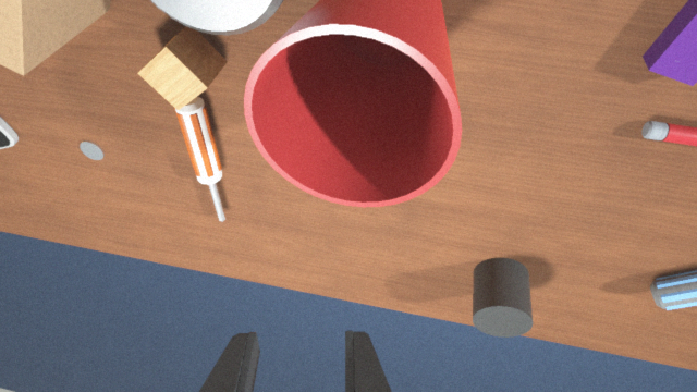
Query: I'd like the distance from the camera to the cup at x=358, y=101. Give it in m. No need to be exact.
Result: about 0.24 metres
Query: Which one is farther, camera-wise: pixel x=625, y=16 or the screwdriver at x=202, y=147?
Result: the screwdriver at x=202, y=147
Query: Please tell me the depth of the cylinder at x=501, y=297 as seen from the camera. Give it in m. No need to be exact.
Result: about 0.33 metres
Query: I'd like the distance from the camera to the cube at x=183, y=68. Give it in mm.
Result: about 256 millimetres
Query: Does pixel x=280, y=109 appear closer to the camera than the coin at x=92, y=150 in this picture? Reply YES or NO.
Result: YES
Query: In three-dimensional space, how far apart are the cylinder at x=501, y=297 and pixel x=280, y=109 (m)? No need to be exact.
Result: about 0.22 metres
